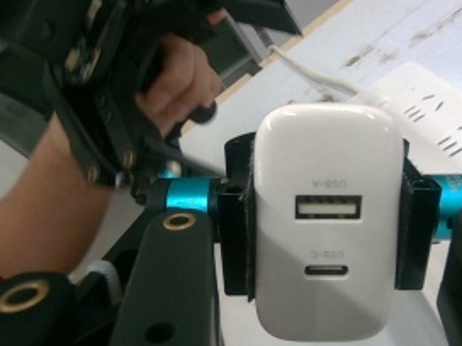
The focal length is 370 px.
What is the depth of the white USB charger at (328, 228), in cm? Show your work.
True span ≈ 5.8 cm
Endpoints: (328, 104), (328, 340)
Span in the image = 340 - 104 = 236 px
Depth = focal length * true span / span in the image = 370 * 5.8 / 236 = 9.1 cm
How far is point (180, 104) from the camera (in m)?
0.224
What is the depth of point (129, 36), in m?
0.188
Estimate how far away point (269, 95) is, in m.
0.448
